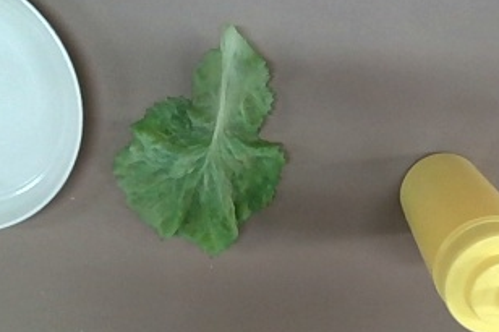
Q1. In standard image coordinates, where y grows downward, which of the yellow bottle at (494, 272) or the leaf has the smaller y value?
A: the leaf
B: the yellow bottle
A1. A

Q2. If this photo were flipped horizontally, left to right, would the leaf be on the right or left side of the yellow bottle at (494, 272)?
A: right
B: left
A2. A

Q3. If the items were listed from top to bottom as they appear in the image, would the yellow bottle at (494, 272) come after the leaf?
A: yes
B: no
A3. A

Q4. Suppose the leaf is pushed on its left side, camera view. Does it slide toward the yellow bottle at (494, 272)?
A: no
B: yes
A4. B

